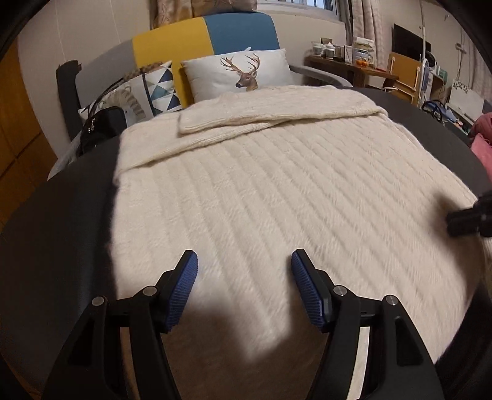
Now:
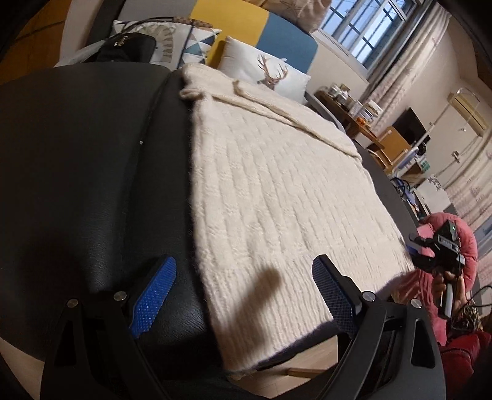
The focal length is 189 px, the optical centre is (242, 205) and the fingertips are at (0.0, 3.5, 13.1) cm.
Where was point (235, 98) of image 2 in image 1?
[170, 148]
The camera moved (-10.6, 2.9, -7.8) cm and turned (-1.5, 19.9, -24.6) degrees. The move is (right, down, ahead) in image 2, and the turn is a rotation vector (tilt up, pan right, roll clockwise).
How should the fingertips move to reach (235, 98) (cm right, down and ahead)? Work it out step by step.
Same point in image 1: (170, 148)
Lens distortion: noticeable, but triangulation still works here
Without the rotation = (170, 148) rotated by (1.5, -19.9, 24.6) degrees = (122, 85)
Disparity in x = 122 - 235 = -113 px
Pixels from centre = 122 - 242 = -120 px
Depth = (focal length * move right - pixels from centre * move ahead) / disparity = (189 * (-10.6) - (-120) * (-7.8)) / (-113) = (-2003.4 - 936) / (-113) = -2939.4 / (-113) = 26.0 cm
Right of the camera ≈ -1.2 cm
Down from the camera ≈ -16.6 cm
Offset = (right, down, depth) - fingertips = (-1.2, -16.6, 26.0) - (0.0, 3.5, 13.1) = (-1.2, -20.1, 12.9) cm
Would the fingertips close on that exact spot? no
